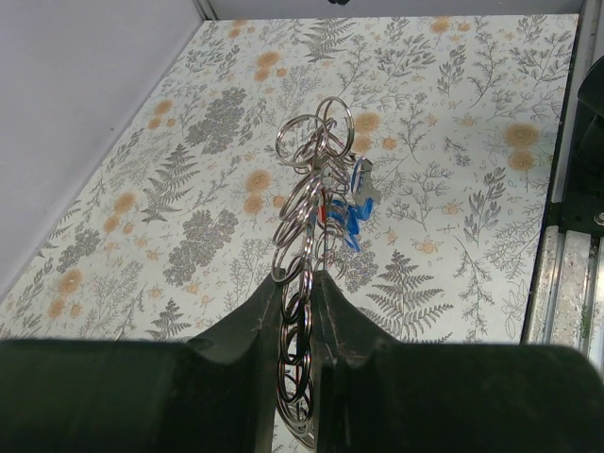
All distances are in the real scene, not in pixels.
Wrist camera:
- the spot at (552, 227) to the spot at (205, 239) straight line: 430 mm
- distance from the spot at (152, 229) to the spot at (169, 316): 150 mm
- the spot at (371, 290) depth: 420 mm
